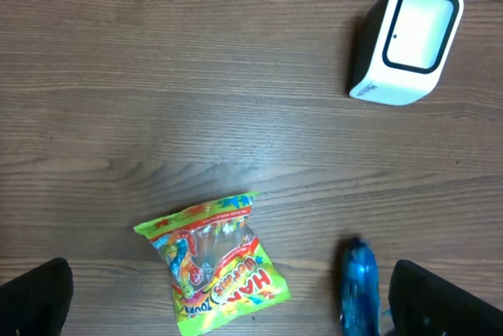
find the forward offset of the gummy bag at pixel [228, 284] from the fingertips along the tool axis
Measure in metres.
Approximately 0.189 m.

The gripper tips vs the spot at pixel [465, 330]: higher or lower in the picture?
The gripper tips are higher in the picture.

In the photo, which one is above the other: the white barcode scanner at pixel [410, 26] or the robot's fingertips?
The white barcode scanner at pixel [410, 26] appears above the robot's fingertips in the photo.

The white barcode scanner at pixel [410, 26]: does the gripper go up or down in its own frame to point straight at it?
For pointing at the white barcode scanner at pixel [410, 26], the required vertical shift in gripper coordinates is up.

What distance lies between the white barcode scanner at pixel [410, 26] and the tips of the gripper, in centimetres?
Around 37.3 cm to the white barcode scanner at pixel [410, 26].

